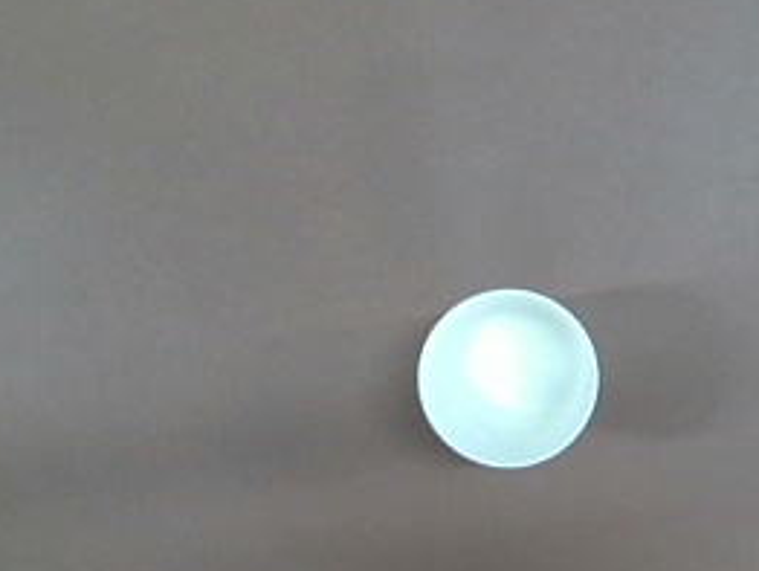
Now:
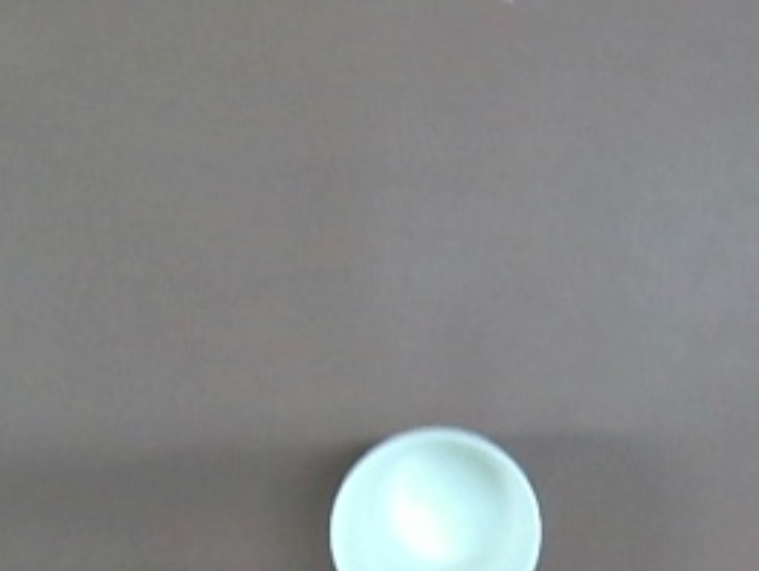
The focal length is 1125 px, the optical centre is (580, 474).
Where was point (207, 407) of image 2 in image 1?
[309, 299]
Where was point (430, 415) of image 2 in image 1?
[498, 282]
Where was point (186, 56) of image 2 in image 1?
out of view
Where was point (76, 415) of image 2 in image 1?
[202, 318]
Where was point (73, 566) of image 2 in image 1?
[215, 448]
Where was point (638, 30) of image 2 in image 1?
out of view
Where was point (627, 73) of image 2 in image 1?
out of view
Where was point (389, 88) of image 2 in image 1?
out of view
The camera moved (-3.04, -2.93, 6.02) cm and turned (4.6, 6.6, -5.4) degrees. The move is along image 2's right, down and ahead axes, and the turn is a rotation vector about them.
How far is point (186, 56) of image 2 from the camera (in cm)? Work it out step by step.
In image 1: out of view, so can't triangulate
Depth ~ 46.5 cm
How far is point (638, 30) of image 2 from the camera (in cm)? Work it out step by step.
In image 1: out of view, so can't triangulate
Depth ~ 47.1 cm
